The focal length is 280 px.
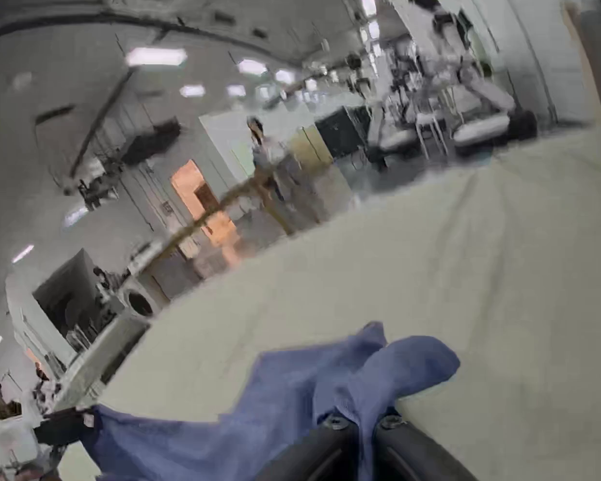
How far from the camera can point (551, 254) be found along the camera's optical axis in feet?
0.72

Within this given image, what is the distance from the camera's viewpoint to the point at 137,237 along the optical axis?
7.04 metres

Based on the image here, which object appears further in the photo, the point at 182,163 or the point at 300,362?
the point at 182,163

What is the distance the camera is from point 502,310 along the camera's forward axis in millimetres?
211

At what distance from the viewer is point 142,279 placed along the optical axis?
2519 mm

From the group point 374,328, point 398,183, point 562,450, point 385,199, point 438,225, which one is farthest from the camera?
point 398,183

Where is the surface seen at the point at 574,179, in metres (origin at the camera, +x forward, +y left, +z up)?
(0.300, -0.445, 0.133)

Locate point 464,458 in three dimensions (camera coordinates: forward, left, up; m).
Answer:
(0.123, -0.107, -0.150)

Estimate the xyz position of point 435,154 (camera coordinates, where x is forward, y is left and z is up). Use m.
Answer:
(2.911, -1.528, 1.073)

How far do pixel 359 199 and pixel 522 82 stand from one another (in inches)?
95.78

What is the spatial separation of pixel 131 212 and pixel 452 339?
8.55 metres

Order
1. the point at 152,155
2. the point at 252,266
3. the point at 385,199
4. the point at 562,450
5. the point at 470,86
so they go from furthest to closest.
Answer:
1. the point at 152,155
2. the point at 470,86
3. the point at 252,266
4. the point at 385,199
5. the point at 562,450

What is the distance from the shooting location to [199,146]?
272.74 inches

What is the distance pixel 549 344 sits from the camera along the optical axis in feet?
0.48

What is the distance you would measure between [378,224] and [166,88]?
9.06m

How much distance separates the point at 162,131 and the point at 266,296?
7.33 meters

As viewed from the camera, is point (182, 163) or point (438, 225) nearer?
point (438, 225)

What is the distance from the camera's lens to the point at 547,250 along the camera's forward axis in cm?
22.8

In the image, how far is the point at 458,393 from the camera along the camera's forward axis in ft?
0.56

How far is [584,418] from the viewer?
8.3cm

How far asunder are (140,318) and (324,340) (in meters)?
2.20

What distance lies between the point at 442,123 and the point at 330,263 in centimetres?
268.5

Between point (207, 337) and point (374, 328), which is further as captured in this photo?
point (207, 337)
